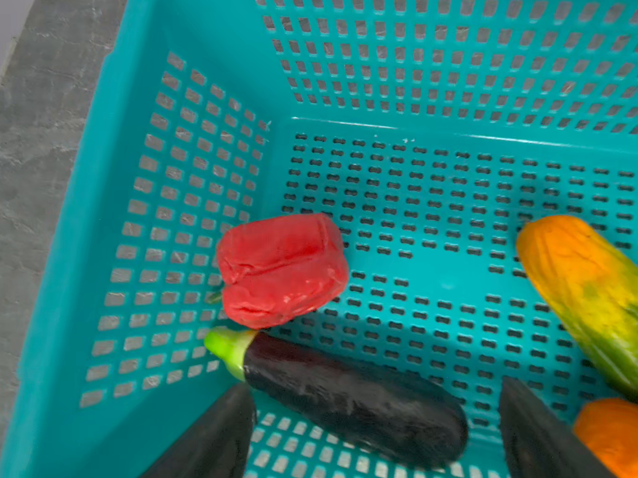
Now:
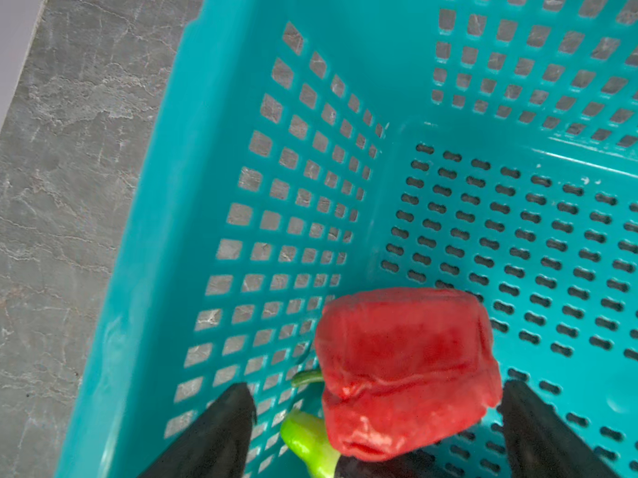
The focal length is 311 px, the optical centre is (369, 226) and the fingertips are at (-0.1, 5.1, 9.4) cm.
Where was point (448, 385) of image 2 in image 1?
[303, 264]
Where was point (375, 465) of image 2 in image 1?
[264, 341]
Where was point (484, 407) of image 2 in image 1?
[332, 278]
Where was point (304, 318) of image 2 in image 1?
[210, 271]
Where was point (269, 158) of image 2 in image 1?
[167, 131]
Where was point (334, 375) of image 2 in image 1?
[225, 267]
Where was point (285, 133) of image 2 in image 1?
[178, 116]
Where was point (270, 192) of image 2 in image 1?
[171, 154]
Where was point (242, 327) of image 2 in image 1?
[155, 264]
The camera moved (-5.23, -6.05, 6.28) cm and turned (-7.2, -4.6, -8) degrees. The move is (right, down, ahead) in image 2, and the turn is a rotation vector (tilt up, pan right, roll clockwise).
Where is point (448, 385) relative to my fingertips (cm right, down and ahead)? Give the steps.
Same point in image 1: (303, 264)
Lens distortion: small
Corrected for the turn = (303, 264) rotated by (7.2, 4.6, 8) degrees = (327, 217)
Parallax in y = 217 − 385 = -168 px
Pixels from centre = 217 − 226 = -9 px
Depth = (focal length × move down − pixels from centre × move ahead) / parallax = (311 × (-6.05) − (-9) × 6.28) / (-168) = (-1881.55 − (-56.52)) / (-168) = -1825.03 / (-168) = 10.9 cm
Right of the camera ≈ 2.7 cm
Down from the camera ≈ 5.2 cm
Offset = (right, down, depth) − fingertips = (2.7, 5.2, 10.9) − (-0.1, 5.1, 9.4) = (2.8, 0.1, 1.5) cm
Between the fingers? maybe
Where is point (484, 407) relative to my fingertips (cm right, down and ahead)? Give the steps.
Same point in image 1: (332, 278)
Lens distortion: small
Corrected for the turn = (332, 278) rotated by (7.2, 4.6, 8) degrees = (353, 235)
Parallax in y = 235 − 407 = -172 px
Pixels from centre = 235 − 226 = 9 px
Depth = (focal length × move down − pixels from centre × move ahead) / parallax = (311 × (-6.05) − 9 × 6.28) / (-172) = (-1881.55 − 56.52) / (-172) = -1938.07 / (-172) = 11.3 cm
Right of the camera ≈ 4.2 cm
Down from the camera ≈ 6.2 cm
Offset = (right, down, depth) − fingertips = (4.2, 6.2, 11.3) − (-0.1, 5.1, 9.4) = (4.3, 1.1, 1.9) cm
Between the fingers? no
